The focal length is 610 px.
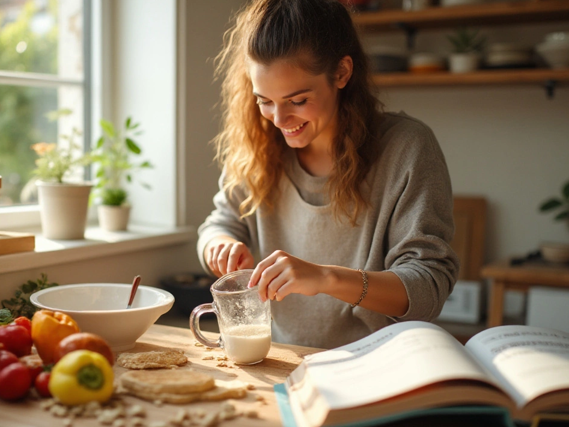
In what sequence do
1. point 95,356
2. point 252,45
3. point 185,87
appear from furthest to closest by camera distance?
point 185,87 > point 252,45 > point 95,356

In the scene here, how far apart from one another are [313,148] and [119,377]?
837 mm

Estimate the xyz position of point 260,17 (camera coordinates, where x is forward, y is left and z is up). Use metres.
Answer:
(1.39, 0.06, 0.44)

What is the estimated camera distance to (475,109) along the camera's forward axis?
291 centimetres

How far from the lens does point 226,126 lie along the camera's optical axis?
1.72 metres

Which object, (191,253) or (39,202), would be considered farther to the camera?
(191,253)

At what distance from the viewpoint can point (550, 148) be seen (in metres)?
2.82

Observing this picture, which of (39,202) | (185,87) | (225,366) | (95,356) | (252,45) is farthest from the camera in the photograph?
(185,87)

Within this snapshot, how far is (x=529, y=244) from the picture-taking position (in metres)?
2.89

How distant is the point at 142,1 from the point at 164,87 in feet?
1.06

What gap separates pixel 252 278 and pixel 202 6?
4.80ft

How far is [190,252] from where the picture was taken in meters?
2.25

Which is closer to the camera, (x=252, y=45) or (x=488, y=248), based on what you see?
(x=252, y=45)

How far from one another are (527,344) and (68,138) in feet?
4.71

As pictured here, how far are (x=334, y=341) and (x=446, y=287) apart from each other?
33 cm

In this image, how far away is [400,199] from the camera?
139 centimetres

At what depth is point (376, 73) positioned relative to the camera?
9.14ft

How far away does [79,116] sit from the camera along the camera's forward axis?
2.20 m

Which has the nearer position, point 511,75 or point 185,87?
point 185,87

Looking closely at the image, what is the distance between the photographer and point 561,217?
2.78 m

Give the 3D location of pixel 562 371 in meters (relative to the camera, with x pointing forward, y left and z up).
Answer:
(0.86, -0.38, -0.22)

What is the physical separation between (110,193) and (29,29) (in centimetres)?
234

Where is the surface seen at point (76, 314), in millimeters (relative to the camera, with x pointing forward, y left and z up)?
(1117, 387, -187)
